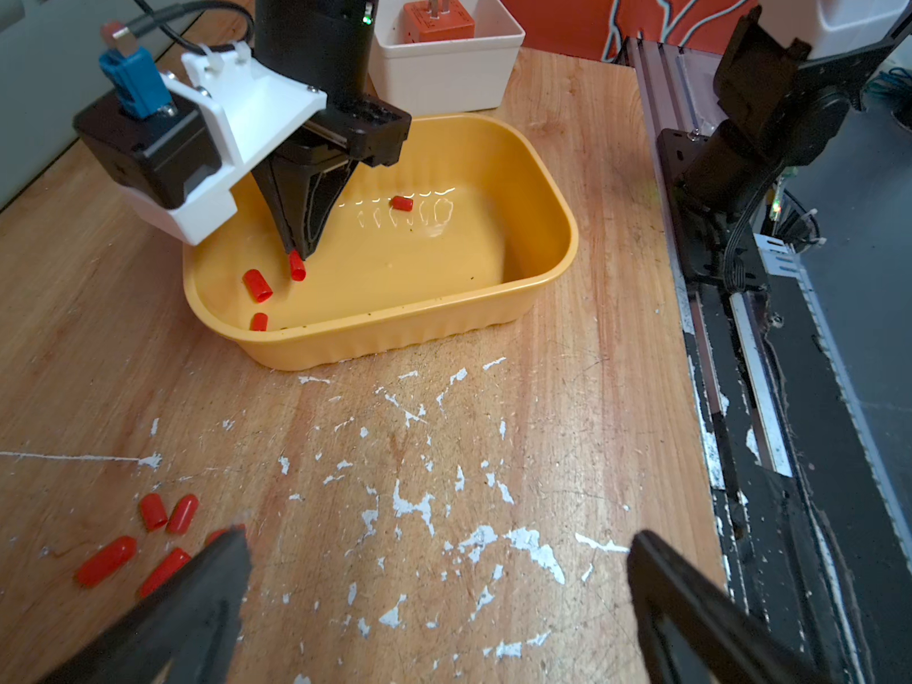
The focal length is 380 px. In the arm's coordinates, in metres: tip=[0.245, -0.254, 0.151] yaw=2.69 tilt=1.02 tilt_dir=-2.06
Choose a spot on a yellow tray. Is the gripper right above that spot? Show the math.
Yellow tray: pixel (381, 340)
Going straight down, the gripper lands at: (415, 568)
Gap right in the picture ≈ -0.025 m
Gap up in the picture ≈ 0.120 m
Picture right, in the arm's axes = (cos(yaw), sin(yaw)) = (cos(2.69), sin(2.69)) = (-0.900, 0.436)
Picture up, in the arm's axes = (-sin(yaw), cos(yaw)) = (-0.436, -0.900)
Move = gap right × picture right + gap up × picture up = -0.025 × (-0.900, 0.436) + 0.120 × (-0.436, -0.900) = (-0.030, -0.119) m
New position = tip + move = (0.245, -0.254) + (-0.030, -0.119) = (0.215, -0.373) m
Length of the move = √((-0.030)² + (-0.119)²) = 0.123 m
Lined up (within 0.02 m)? 0.123 ≥ 0.02, so no
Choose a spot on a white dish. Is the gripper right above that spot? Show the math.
White dish: pixel (448, 84)
Going straight down, the gripper lands at: (415, 568)
Gap right in the picture ≈ 0.024 m
Gap up in the picture ≈ 0.397 m
Picture right, in the arm's axes = (cos(yaw), sin(yaw)) = (cos(2.69), sin(2.69)) = (-0.900, 0.436)
Picture up, in the arm's axes = (-sin(yaw), cos(yaw)) = (-0.436, -0.900)
Move = gap right × picture right + gap up × picture up = 0.024 × (-0.900, 0.436) + 0.397 × (-0.436, -0.900) = (-0.195, -0.347) m
New position = tip + move = (0.245, -0.254) + (-0.195, -0.347) = (0.050, -0.601) m
Length of the move = √((-0.195)² + (-0.347)²) = 0.398 m
Lined up (within 0.02 m)? 0.398 ≥ 0.02, so no
